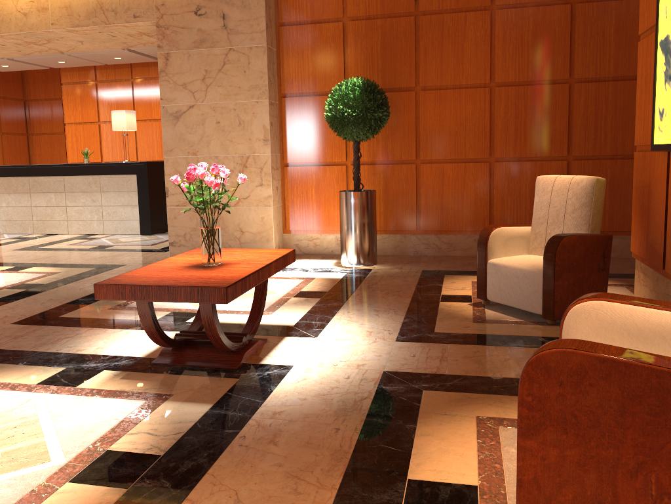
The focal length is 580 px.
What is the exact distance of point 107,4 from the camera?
675 centimetres

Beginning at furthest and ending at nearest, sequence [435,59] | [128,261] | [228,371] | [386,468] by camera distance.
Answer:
[128,261], [435,59], [228,371], [386,468]

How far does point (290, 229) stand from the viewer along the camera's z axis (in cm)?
694

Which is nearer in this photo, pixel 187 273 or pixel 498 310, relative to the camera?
pixel 187 273

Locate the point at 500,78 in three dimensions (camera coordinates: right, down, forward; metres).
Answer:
(1.76, -1.61, 6.22)

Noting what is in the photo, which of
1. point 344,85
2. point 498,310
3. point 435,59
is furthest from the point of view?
point 435,59

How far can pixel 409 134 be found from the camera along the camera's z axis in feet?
21.3

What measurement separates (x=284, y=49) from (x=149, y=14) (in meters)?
1.59

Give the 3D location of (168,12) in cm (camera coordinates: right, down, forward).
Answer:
(-190, -246, 660)

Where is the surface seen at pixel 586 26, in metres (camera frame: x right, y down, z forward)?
(2.59, -2.08, 5.97)

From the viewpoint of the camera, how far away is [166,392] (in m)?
2.89

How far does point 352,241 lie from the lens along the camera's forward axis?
6.02 meters

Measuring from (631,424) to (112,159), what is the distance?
11.6 meters

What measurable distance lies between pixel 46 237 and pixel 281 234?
15.0 ft

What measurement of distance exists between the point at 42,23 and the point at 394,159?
4.53 meters

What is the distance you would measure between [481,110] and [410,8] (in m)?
1.36

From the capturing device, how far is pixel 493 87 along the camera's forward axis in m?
6.26

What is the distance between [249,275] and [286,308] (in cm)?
142

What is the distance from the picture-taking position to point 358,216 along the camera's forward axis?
5.98 metres

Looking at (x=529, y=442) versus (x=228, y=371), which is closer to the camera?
(x=529, y=442)

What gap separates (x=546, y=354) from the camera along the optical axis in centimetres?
164

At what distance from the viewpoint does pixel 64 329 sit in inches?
159

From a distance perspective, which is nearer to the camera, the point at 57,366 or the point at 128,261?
the point at 57,366
